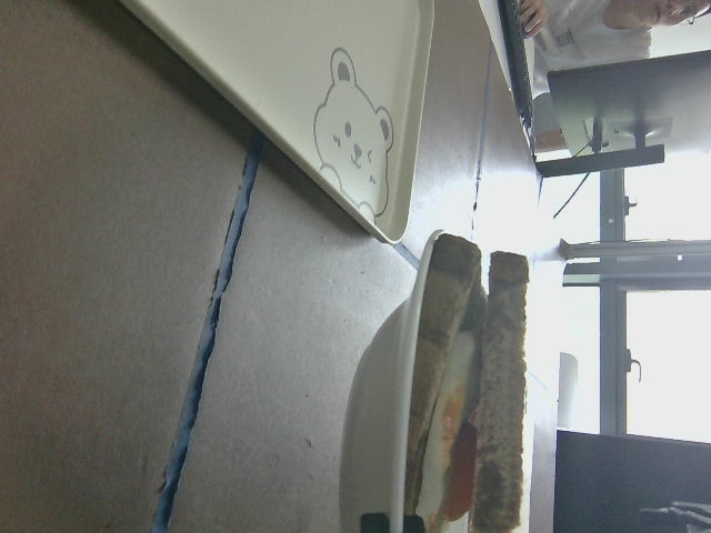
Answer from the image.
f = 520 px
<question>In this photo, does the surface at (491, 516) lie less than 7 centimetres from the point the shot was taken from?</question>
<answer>no</answer>
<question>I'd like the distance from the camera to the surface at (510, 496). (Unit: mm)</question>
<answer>159 millimetres</answer>
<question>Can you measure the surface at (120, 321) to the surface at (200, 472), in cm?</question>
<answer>8.8 centimetres</answer>
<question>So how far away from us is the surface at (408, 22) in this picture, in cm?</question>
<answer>48.1 centimetres</answer>
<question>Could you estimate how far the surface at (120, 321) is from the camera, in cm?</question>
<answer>21.2 centimetres</answer>
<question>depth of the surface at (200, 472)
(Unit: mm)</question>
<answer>249 millimetres</answer>
